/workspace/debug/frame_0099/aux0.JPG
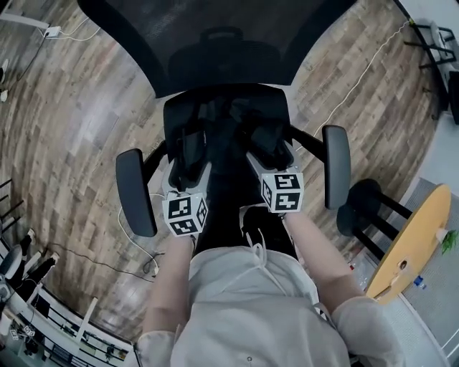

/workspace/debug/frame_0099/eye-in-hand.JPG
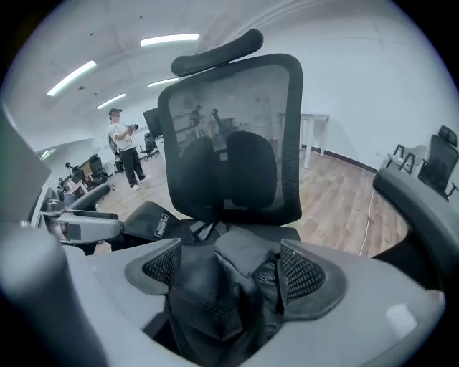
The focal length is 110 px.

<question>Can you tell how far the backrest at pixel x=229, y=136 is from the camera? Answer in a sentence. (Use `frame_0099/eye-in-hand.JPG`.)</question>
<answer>The depth of the backrest at pixel x=229, y=136 is 11.5 inches.</answer>
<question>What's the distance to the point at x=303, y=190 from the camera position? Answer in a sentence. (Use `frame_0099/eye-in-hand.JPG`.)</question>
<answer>Looking through the camera, the point at x=303, y=190 is about 41.6 inches away.</answer>
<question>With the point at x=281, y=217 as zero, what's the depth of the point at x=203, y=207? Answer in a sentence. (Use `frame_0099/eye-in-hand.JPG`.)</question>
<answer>Depth-wise, the point at x=203, y=207 exceeds the point at x=281, y=217 by 3.1 inches.</answer>
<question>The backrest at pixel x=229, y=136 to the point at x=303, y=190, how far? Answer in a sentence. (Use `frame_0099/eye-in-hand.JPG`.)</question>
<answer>The actual distance between the backrest at pixel x=229, y=136 and the point at x=303, y=190 is close to 44.6 inches.</answer>
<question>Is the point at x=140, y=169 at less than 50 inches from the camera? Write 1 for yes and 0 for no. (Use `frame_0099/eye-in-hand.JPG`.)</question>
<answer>0</answer>
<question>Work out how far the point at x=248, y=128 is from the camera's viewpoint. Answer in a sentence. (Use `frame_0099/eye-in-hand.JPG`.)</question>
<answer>The point at x=248, y=128 lies at roughly 10.7 inches from the camera.</answer>
